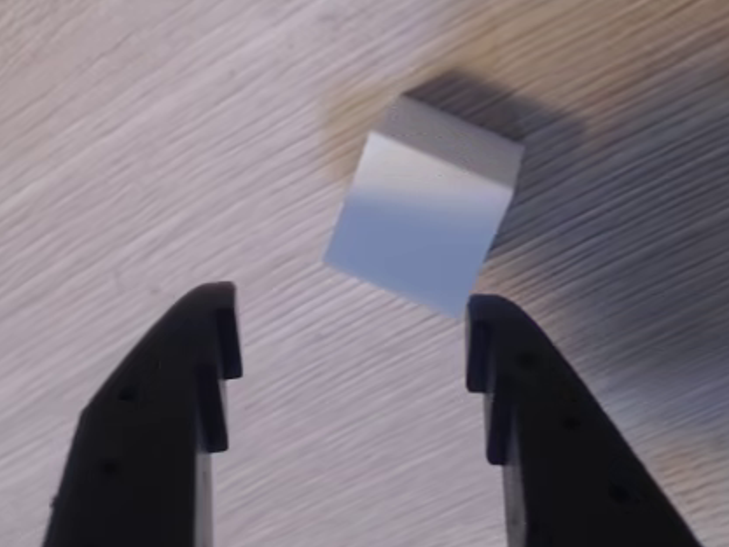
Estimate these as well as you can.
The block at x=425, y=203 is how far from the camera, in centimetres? 12.0
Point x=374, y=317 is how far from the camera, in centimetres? 15.4
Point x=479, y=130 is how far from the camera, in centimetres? 13.5
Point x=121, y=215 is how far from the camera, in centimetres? 15.9
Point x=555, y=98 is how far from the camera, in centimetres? 13.4
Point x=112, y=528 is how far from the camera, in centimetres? 7.7
